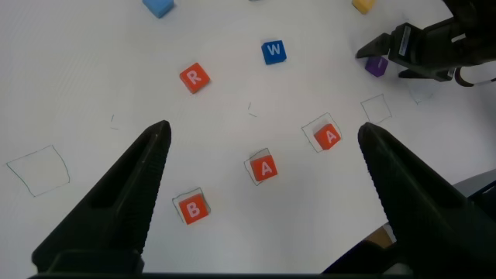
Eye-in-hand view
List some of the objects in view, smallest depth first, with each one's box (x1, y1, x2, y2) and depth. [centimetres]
red letter block: [179, 194, 208, 225], 32.0 cm
red letter block: [180, 63, 210, 94], 33.6 cm
red letter block: [250, 155, 277, 181], 35.1 cm
blue letter block: [262, 40, 287, 65], 37.1 cm
red letter block: [315, 124, 341, 150], 38.3 cm

